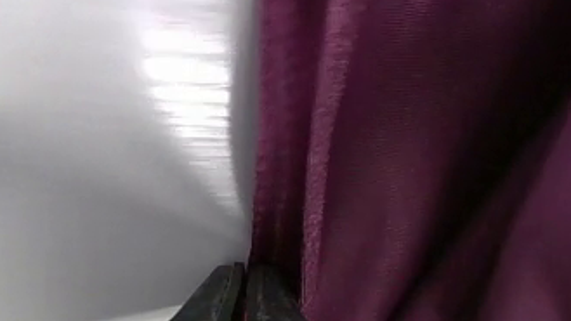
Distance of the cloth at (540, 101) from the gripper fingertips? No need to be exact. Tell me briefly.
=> Measured from the fingertips, the cloth is 7 cm away.
